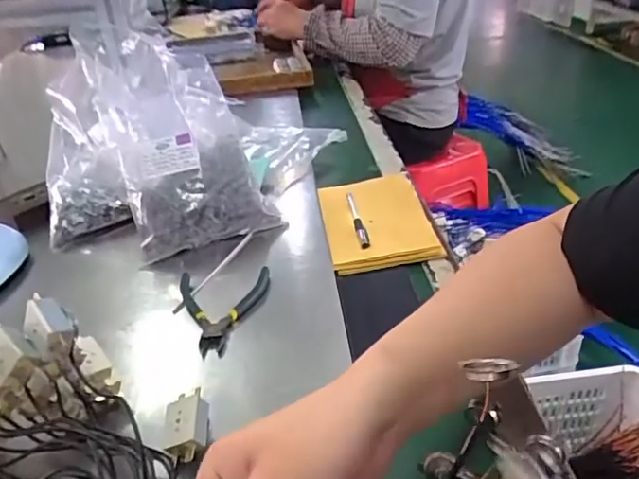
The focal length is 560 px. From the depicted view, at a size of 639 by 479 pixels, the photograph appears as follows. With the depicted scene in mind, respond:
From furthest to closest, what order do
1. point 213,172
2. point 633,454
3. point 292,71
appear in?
1. point 292,71
2. point 633,454
3. point 213,172

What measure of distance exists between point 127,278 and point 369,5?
109.5 centimetres

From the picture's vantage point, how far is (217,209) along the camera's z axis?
66.6 cm

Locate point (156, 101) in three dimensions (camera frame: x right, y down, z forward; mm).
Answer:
(-261, -220, 948)

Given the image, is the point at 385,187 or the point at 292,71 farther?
the point at 292,71

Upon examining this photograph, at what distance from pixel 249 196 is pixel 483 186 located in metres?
1.18

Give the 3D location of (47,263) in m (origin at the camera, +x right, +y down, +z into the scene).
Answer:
(-0.333, 0.031, 0.711)

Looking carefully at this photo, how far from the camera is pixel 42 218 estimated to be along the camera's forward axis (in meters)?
0.76

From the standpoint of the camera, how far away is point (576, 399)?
43.54 inches

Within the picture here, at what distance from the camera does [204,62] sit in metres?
0.75

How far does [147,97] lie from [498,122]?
6.989 ft

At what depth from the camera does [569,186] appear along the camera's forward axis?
2.68m

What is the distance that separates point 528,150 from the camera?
8.981 ft

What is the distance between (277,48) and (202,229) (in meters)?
1.07

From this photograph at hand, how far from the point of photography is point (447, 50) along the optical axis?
1.47 m

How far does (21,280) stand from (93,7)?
43.8cm

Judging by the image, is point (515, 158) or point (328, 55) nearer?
point (328, 55)

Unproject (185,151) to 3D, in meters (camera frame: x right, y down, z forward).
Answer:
(-0.154, -0.099, 0.668)

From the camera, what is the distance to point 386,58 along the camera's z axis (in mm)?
1335

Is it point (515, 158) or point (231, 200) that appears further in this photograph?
point (515, 158)

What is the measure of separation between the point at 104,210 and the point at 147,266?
12.2cm

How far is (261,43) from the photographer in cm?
158.5

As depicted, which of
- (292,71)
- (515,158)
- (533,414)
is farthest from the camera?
(515,158)
